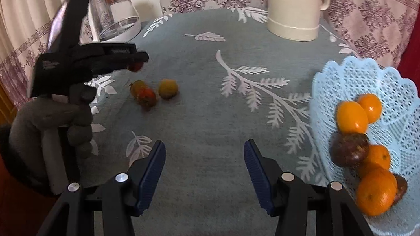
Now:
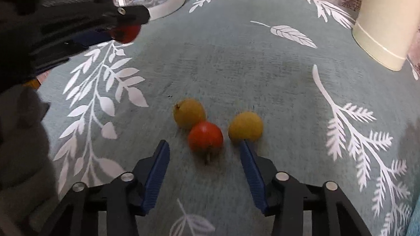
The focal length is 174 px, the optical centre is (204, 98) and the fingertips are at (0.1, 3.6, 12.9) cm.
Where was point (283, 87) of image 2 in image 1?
[194, 67]
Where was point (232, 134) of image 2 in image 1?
[159, 92]
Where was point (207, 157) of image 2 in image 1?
[146, 104]
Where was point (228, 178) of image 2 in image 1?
[158, 114]
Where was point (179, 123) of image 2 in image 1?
[133, 95]
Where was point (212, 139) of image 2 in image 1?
[148, 94]
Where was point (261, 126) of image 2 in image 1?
[175, 85]
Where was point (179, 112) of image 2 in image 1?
[132, 87]
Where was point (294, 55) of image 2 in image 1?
[206, 49]
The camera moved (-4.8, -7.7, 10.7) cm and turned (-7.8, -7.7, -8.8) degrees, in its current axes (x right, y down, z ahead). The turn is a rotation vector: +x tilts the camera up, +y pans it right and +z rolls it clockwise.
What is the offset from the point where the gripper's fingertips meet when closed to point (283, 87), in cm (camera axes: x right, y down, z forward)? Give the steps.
In image 1: (194, 67)
Lens distortion: too large to triangulate
Depth by eye ≈ 16.3 cm
Right of the camera ≈ 7.9 cm
Down from the camera ≈ -1.2 cm
Offset = (right, down, depth) − fingertips = (7.9, -1.2, 16.3) − (0.1, 3.6, 12.9) = (7.8, -4.8, 3.4) cm
Between the fingers? no
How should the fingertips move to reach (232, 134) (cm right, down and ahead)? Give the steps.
In image 1: (159, 92)
Lens distortion: small
With the camera's turn undone = (159, 92) rotated by (7.8, 7.7, 8.8) degrees = (186, 64)
Shift in y = 64 − 134 = -70 px
Pixels from centre = 64 − 98 = -34 px
Depth = (focal length × move down − pixels from centre × move ahead) / shift = (174 × (-7.7) − (-34) × 10.7) / (-70) = (-1339.8 − (-363.8)) / (-70) = -976 / (-70) = 13.9 cm
Right of the camera = (x − centre x) × depth / focal length = (232 − 204) × 13.9 / 174 = 2.2 cm
Down from the camera = (y − centre y) × depth / focal length = (134 − 98) × 13.9 / 174 = 2.9 cm
Offset = (right, down, depth) − fingertips = (2.2, 2.9, 13.9) − (0.1, 3.6, 12.9) = (2.1, -0.7, 1.0) cm
Between the fingers? maybe
